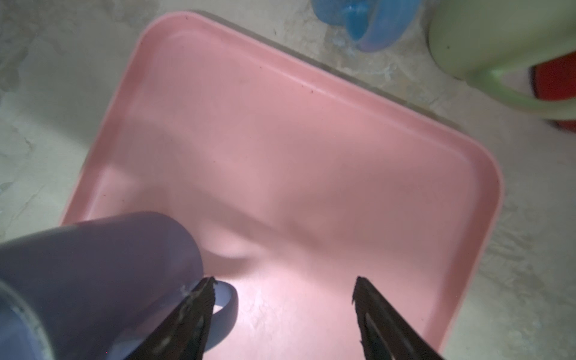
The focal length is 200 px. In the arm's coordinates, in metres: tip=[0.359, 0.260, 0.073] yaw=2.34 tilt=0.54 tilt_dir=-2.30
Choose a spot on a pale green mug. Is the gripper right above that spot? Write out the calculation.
Pale green mug: at (489, 38)
Where the gripper would land: (285, 257)
Offset right in the image ≈ 0.110 m
Offset up in the image ≈ 0.119 m
Image right, in the arm's axes = (cos(yaw), sin(yaw)) = (cos(2.34), sin(2.34)) = (-0.696, 0.718)
Image up, in the arm's axes = (-sin(yaw), cos(yaw)) = (-0.718, -0.696)
Move = offset right × image right + offset up × image up = 0.110 × (-0.696, 0.718) + 0.119 × (-0.718, -0.696) = (-0.162, -0.004) m
New position = tip + move = (0.359, 0.260) + (-0.162, -0.004) = (0.197, 0.256) m
Length of the move = √((-0.162)² + (-0.004)²) = 0.162 m
Lined up (within 0.02 m)? 0.162 ≥ 0.02, so no
